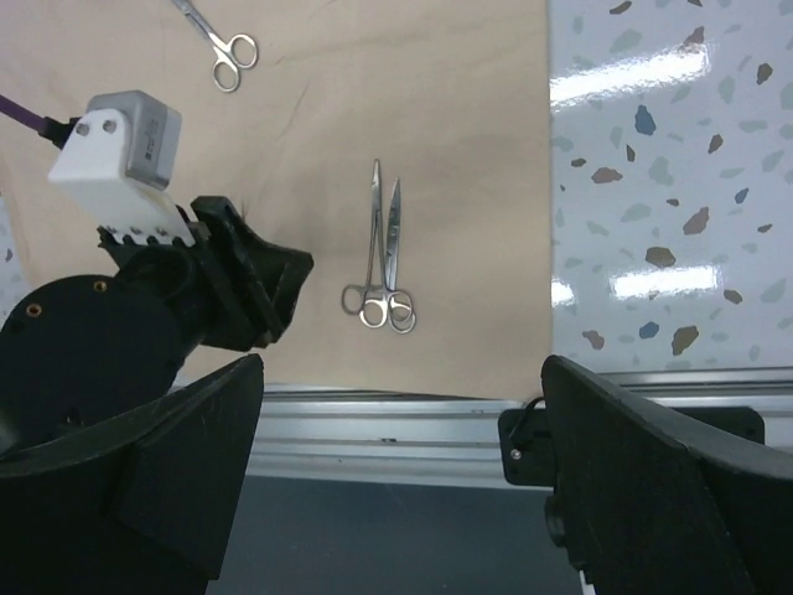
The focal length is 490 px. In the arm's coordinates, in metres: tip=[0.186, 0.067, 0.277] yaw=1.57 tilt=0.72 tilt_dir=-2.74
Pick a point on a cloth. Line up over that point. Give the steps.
Cloth: at (430, 87)
Where the gripper would land: (512, 256)
Gap right in the picture ≈ -0.068 m
Gap up in the picture ≈ 0.131 m
Picture right, in the arm's axes = (cos(yaw), sin(yaw)) = (cos(1.57), sin(1.57)) = (0.001, 1.000)
Picture up, in the arm's axes = (-sin(yaw), cos(yaw)) = (-1.000, 0.001)
Move = gap right × picture right + gap up × picture up = -0.068 × (0.001, 1.000) + 0.131 × (-1.000, 0.001) = (-0.131, -0.068) m
Target = tip + move = (0.186, 0.067) + (-0.131, -0.068) = (0.055, -0.001) m
Distance to move = √((-0.131)² + (-0.068)²) = 0.148 m
Lined up before the move (within 0.02 m)? 0.148 ≥ 0.02, so no
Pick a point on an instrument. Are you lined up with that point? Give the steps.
Instrument: at (224, 50)
Where the gripper would land: (512, 256)
Gap right in the picture ≈ -0.257 m
Gap up in the picture ≈ 0.175 m
Picture right, in the arm's axes = (cos(yaw), sin(yaw)) = (cos(1.57), sin(1.57)) = (0.001, 1.000)
Picture up, in the arm's axes = (-sin(yaw), cos(yaw)) = (-1.000, 0.001)
Move = gap right × picture right + gap up × picture up = -0.257 × (0.001, 1.000) + 0.175 × (-1.000, 0.001) = (-0.175, -0.257) m
Target = tip + move = (0.186, 0.067) + (-0.175, -0.257) = (0.011, -0.190) m
Distance to move = √((-0.175)² + (-0.257)²) = 0.311 m
Lined up (within 0.02 m)? 0.311 ≥ 0.02, so no
